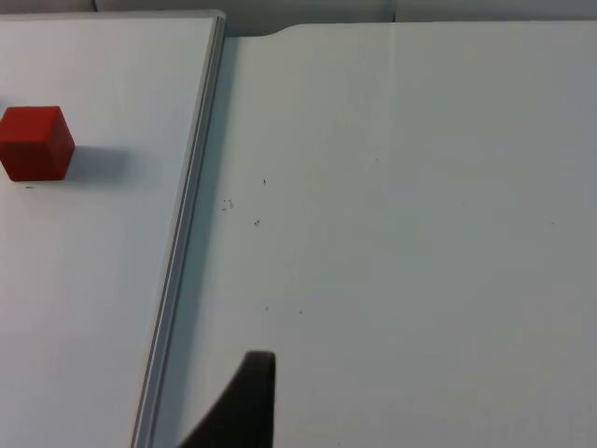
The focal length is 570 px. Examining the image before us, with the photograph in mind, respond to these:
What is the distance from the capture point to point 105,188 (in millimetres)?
546

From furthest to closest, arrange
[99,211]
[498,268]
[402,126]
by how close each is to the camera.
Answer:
[402,126] → [99,211] → [498,268]

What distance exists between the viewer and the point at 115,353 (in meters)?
0.431

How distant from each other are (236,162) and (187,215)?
8.5cm

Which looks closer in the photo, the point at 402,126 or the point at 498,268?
the point at 498,268

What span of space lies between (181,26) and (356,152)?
318mm

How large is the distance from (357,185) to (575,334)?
228 mm

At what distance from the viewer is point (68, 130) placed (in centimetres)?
56.4

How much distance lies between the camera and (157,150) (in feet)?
1.901

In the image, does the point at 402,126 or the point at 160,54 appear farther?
the point at 160,54

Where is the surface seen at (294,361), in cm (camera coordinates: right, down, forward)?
(-0.3, 9.2, 42.9)

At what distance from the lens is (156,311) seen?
0.456 meters

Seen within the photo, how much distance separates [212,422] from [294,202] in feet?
1.500

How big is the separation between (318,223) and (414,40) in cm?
33.3

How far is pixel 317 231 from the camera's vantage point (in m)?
0.514

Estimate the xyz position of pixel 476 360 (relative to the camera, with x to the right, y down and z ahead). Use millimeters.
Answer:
(133, 90, 426)

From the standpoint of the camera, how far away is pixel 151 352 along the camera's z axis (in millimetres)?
432

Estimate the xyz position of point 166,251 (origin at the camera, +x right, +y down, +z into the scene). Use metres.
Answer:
(-0.114, 0.010, 0.495)

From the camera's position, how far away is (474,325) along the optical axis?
0.446 m

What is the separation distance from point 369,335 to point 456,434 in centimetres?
9.4

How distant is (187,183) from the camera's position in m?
0.548

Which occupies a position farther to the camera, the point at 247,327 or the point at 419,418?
the point at 247,327

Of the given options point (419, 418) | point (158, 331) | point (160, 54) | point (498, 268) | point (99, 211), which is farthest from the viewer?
point (160, 54)
